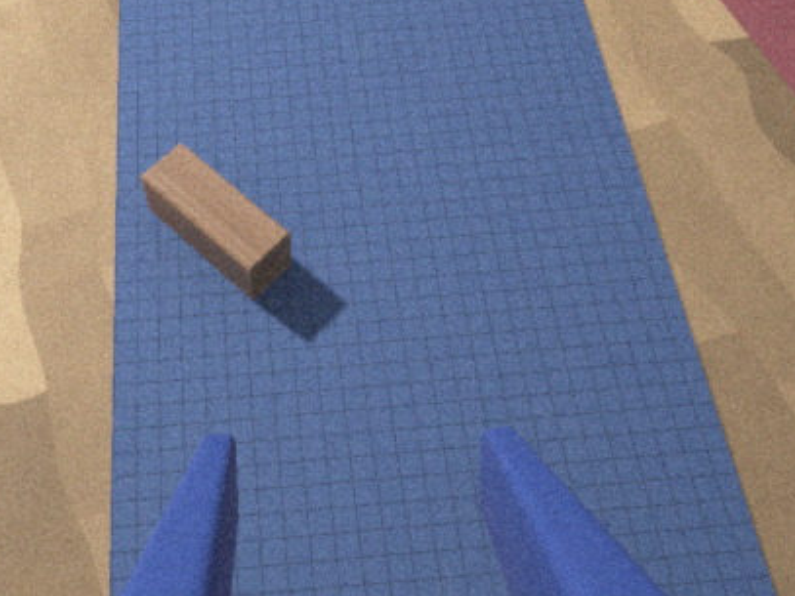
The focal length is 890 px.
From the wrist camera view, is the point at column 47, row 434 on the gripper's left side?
Yes.
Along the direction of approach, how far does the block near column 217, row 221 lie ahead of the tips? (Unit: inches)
About 7.4 inches.
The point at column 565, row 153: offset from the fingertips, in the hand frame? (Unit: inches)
4.2 inches right, 0.7 inches up, 9.4 inches forward.
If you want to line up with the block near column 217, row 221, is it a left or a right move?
Left.
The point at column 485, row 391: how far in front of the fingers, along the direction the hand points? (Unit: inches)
About 6.7 inches.
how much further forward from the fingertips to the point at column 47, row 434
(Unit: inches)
About 6.4 inches.
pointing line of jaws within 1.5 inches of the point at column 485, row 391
No.
